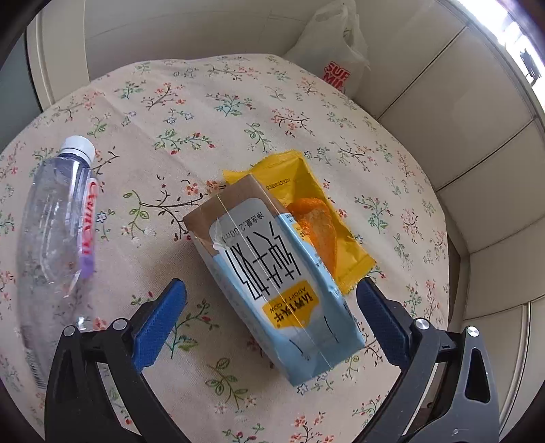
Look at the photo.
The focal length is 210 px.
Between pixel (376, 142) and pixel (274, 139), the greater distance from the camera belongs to pixel (376, 142).
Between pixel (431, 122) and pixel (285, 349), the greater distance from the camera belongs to pixel (431, 122).
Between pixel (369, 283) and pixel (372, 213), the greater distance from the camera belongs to pixel (372, 213).
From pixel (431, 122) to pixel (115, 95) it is 91 centimeters.
